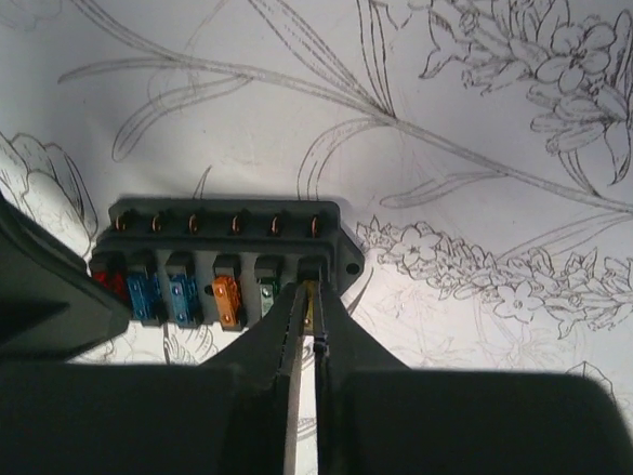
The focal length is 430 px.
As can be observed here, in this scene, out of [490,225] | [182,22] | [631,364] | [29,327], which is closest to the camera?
[29,327]

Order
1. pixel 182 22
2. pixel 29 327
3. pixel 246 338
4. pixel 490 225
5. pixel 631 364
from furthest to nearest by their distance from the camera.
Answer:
pixel 631 364 > pixel 490 225 > pixel 182 22 > pixel 29 327 > pixel 246 338

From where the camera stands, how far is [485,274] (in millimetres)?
176

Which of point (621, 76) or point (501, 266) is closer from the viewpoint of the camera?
point (621, 76)

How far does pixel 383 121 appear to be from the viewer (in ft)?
0.50

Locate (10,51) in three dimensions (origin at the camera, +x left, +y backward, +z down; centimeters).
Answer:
(11.3, -15.5, -6.9)

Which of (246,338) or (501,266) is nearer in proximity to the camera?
(246,338)

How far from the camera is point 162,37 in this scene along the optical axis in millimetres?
148

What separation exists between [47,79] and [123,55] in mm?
33

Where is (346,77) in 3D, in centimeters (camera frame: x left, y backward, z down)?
(-1.0, -14.8, -5.6)

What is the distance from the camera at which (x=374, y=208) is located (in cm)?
16.8

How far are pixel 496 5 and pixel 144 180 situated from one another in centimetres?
14.2

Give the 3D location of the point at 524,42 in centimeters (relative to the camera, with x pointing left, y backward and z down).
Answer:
(-6.7, -13.7, -6.3)

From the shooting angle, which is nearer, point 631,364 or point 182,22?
point 182,22

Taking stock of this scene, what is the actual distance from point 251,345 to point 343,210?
9.2 centimetres

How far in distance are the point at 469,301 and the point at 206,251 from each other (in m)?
0.11

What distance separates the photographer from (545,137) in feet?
0.49

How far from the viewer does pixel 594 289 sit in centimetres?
17.4

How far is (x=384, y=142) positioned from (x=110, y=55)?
0.342 feet

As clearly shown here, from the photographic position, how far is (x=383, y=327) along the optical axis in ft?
0.64

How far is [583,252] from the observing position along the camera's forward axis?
167 mm

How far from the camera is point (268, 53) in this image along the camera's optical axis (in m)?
0.15

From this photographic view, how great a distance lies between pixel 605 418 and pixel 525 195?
0.14 meters
